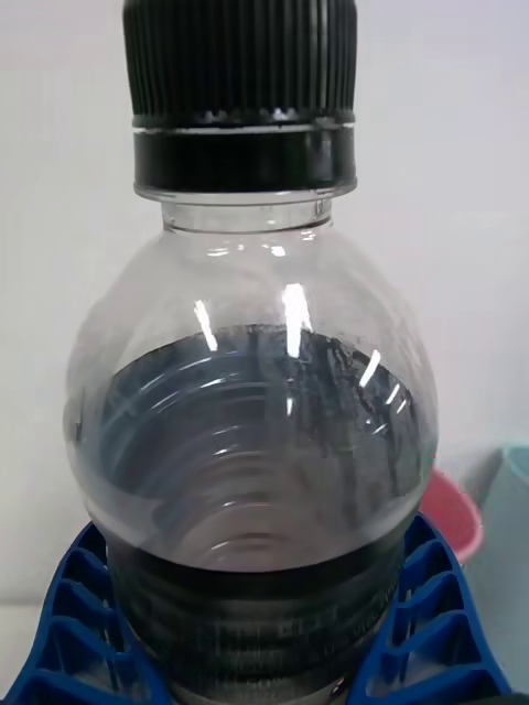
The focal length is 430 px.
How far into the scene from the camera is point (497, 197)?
0.373 meters

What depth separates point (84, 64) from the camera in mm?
274

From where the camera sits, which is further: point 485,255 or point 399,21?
point 485,255

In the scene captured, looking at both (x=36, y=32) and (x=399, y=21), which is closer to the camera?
(x=36, y=32)

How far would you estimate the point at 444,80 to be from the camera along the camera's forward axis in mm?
329

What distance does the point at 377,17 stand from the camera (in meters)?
0.303

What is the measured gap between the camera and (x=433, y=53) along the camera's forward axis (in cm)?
32.0

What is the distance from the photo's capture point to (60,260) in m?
0.309

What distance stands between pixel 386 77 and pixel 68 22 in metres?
0.218

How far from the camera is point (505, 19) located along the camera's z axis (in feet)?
1.058

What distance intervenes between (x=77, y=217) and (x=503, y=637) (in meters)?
0.509

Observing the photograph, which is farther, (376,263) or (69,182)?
(376,263)

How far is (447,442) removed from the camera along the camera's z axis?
17.59 inches

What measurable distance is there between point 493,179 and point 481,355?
6.35 inches

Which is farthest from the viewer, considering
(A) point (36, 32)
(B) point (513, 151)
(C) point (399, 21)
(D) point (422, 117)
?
(B) point (513, 151)

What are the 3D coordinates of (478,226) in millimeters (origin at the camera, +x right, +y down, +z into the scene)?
(189, -113, 377)

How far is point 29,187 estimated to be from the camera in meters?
0.290

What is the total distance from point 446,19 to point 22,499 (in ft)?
1.641

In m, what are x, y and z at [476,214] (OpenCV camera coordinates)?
(0.186, -0.122, 0.374)

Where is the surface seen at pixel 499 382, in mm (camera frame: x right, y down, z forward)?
(241, 29, 438)

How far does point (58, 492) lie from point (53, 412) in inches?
2.95

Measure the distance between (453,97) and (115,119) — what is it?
256mm

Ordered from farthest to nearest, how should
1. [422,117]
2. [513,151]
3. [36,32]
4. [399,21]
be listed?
1. [513,151]
2. [422,117]
3. [399,21]
4. [36,32]
